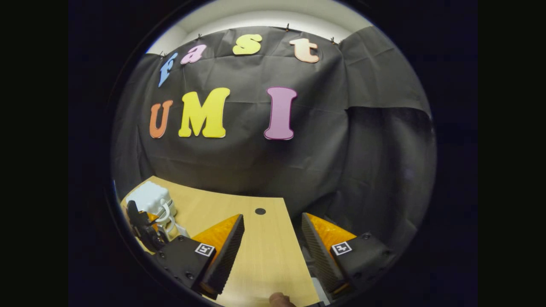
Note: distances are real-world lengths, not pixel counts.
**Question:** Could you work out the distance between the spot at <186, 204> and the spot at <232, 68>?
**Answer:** 0.941 metres

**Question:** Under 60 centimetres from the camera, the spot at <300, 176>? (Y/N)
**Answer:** N

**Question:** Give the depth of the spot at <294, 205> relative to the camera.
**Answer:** 0.856 metres

